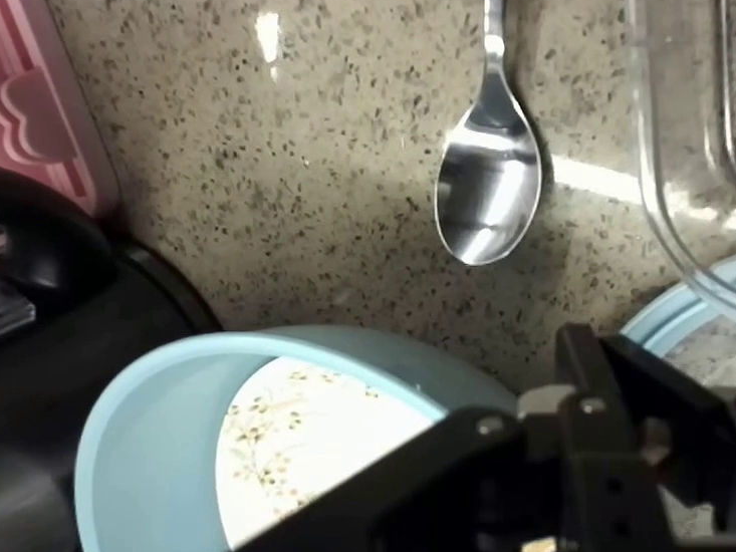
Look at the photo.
Operator: Is the spot at (117, 27) nearer than 60 cm to the camera or not?
Robot: yes
Operator: What's the range from the camera to the spot at (74, 402) (cm)?
Robot: 31.3
Operator: Depth reading at the spot at (321, 10) (cm)?
Robot: 28.5
